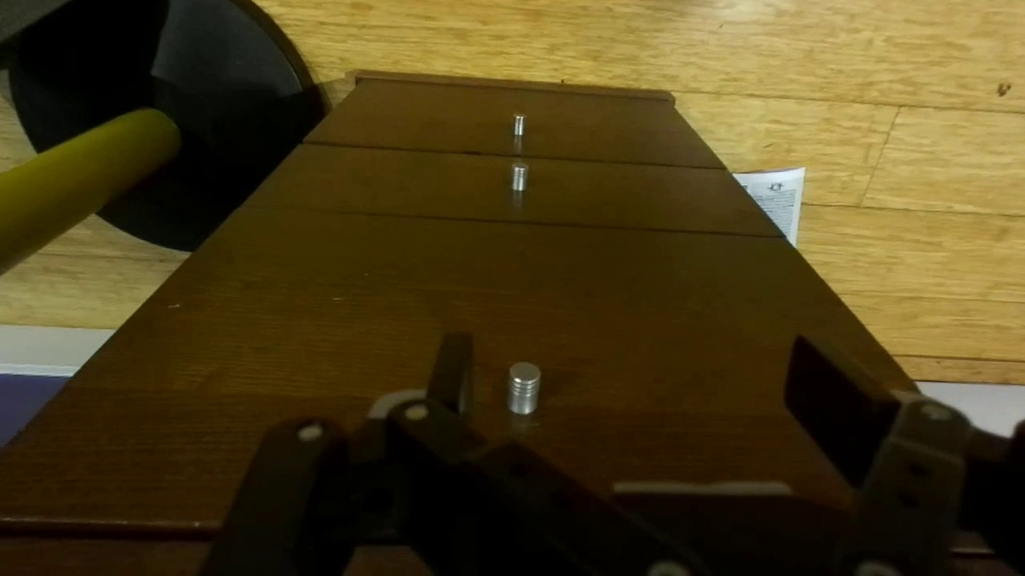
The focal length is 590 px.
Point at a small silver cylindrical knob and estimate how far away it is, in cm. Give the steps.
Location: (523, 390)
Opposite edges: (521, 415), (526, 362)
Span in pixels = √((526 - 521)² + (415 - 362)²) = 53 px
True span ≈ 2.0 cm
Depth = focal length · true span / span in pixels = 590 · 2.0 / 53 = 22.3 cm
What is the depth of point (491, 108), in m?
0.591
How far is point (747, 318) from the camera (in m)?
0.295
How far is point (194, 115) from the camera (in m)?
0.670
